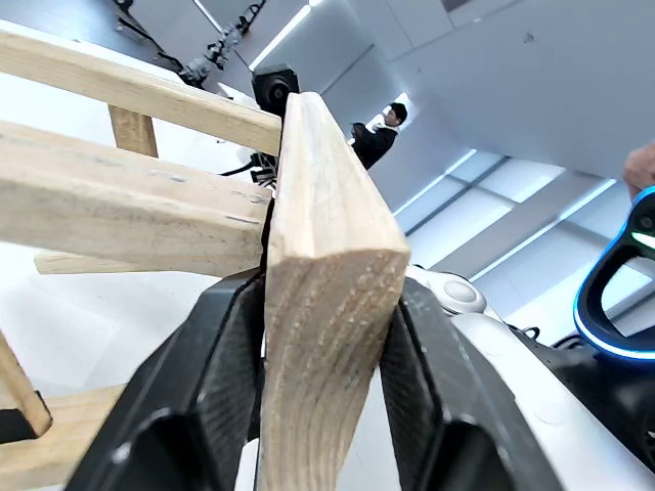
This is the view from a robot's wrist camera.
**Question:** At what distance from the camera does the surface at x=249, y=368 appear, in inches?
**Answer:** 3 inches

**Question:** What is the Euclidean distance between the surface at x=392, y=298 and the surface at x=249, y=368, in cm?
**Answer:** 4 centimeters

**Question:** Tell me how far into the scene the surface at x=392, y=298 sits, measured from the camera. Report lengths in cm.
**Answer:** 7 centimeters

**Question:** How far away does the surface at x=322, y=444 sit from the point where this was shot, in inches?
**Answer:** 3 inches

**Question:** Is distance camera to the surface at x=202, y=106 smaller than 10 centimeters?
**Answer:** No

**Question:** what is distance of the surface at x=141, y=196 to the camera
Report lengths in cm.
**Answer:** 9 centimeters

